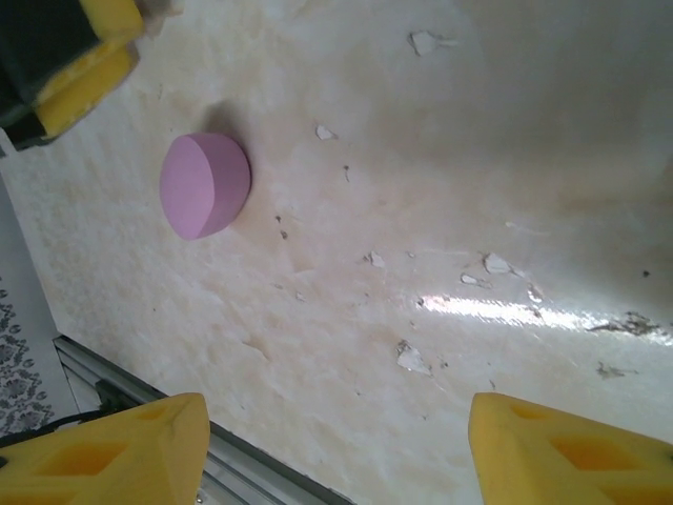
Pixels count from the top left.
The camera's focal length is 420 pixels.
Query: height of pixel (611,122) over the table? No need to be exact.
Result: 0 cm
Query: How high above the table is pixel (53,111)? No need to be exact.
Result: 5 cm
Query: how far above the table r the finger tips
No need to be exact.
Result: 7 cm
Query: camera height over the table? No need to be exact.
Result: 12 cm
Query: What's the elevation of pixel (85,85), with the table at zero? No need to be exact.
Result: 3 cm
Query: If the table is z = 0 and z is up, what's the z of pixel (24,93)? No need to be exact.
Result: 7 cm
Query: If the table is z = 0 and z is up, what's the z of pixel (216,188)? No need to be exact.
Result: 2 cm
